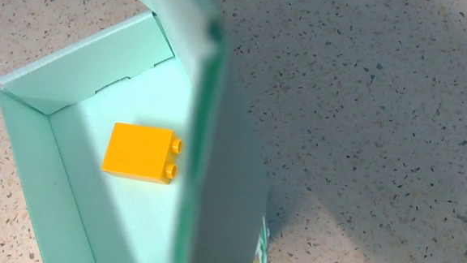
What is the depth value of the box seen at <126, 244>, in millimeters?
198 millimeters.
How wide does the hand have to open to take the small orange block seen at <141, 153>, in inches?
1.7 inches.
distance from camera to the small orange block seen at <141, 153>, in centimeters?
19.5 centimeters.
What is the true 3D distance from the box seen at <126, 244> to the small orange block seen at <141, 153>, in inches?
2.3 inches.
